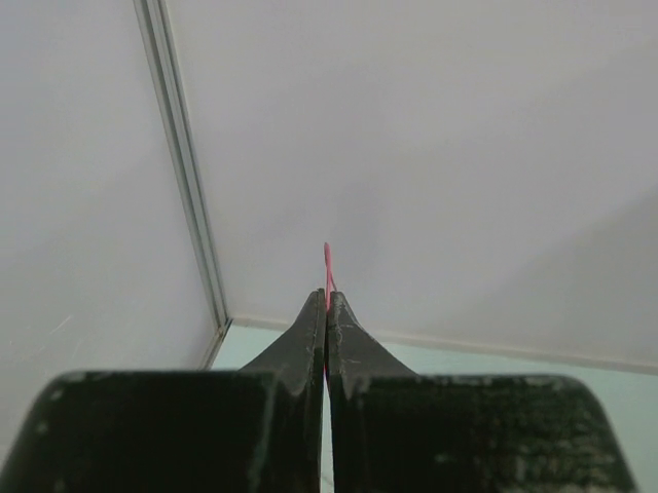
- Measured from the camera, is the spot at (550, 51) farther than the spot at (430, 314)?
= no
- What's the 3D distance the spot at (550, 51) to the spot at (629, 169), in cm? Roughly is fine. Leave out the unit.
= 23
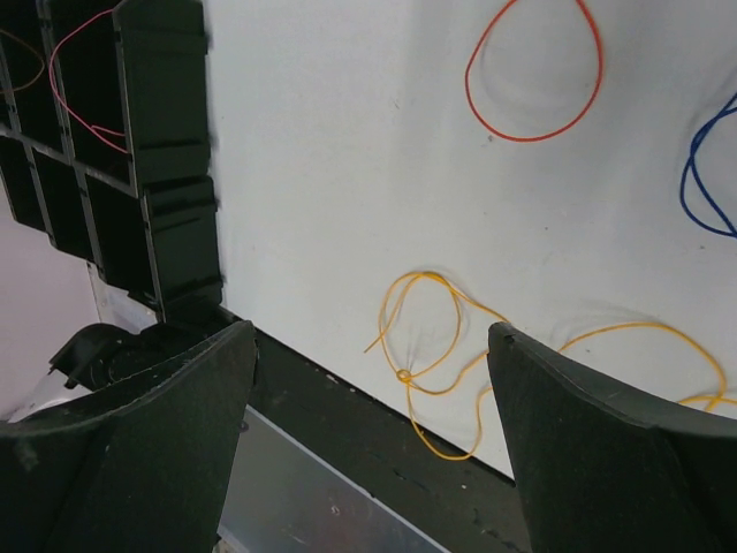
- Measured from the camera, is the spot at (192, 173) farther than the spot at (562, 333)?
= yes
- What's the 3D distance the spot at (594, 491) to the spot at (192, 173), in cm? Roughly is fine. Leave out the unit.
= 43
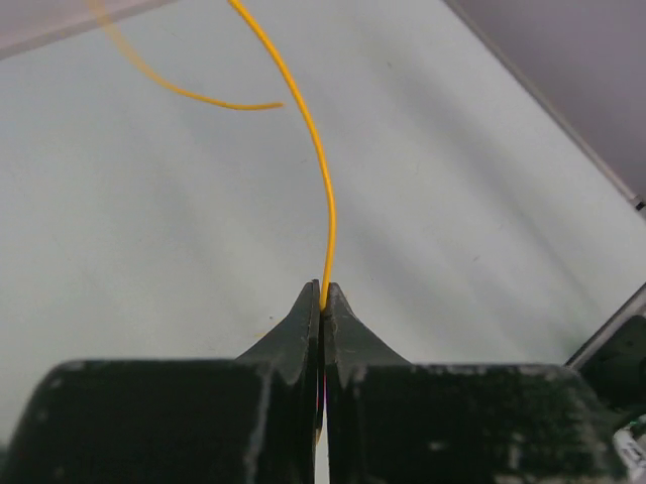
- Measured from the camera, is the spot at (566, 206) farther than the spot at (152, 179)?
= yes
- What's the 3D distance the spot at (152, 179) to the spot at (566, 206), in cm? Roughly is fine. Leave out the unit.
= 56
